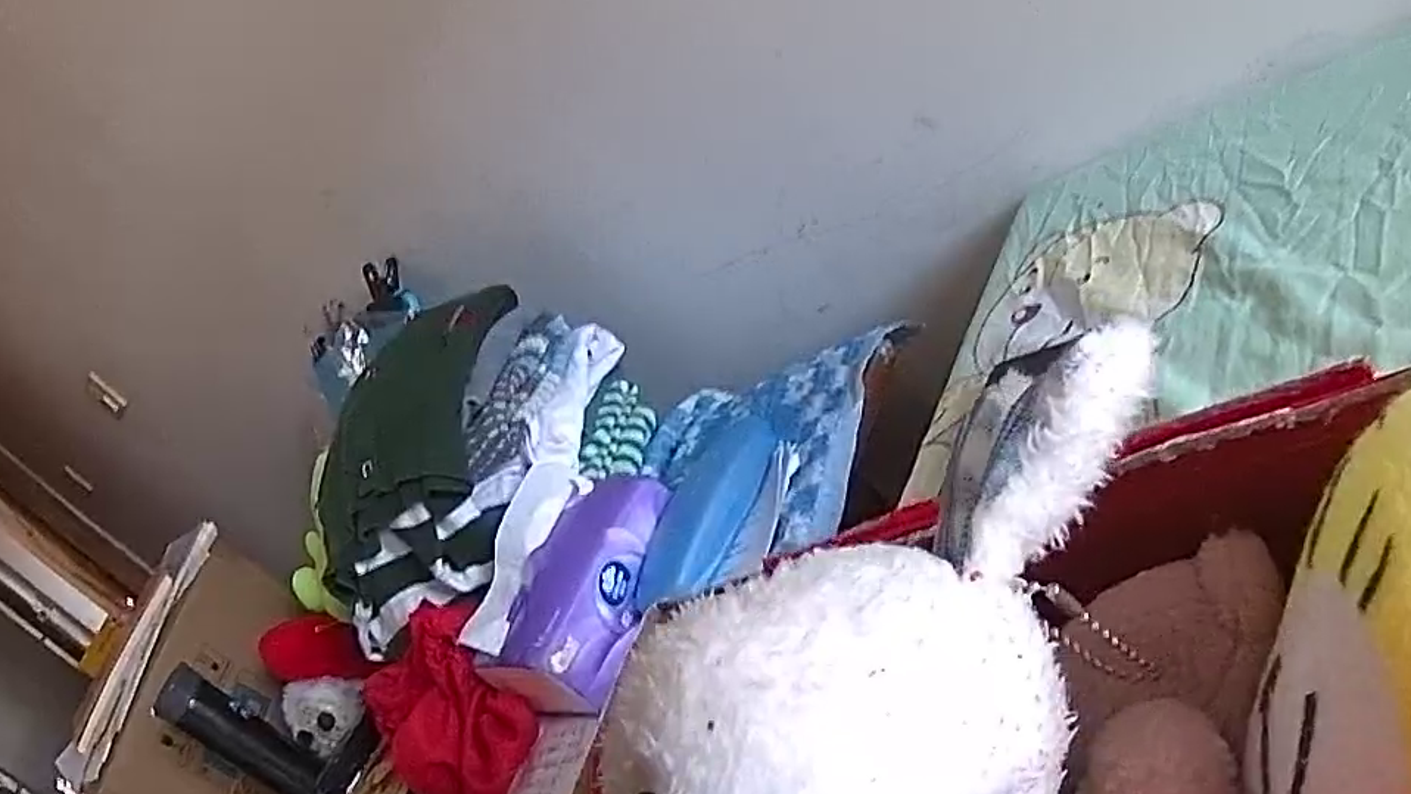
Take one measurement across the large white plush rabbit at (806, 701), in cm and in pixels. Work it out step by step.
Physical span ≈ 5.8 cm
Edge pixels: (630, 662), (1064, 758)
Apparent span = √((1064 - 630)² + (758 - 662)²) = 444 px
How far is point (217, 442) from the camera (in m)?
1.491
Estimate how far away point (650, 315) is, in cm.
92.8
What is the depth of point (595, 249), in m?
0.885
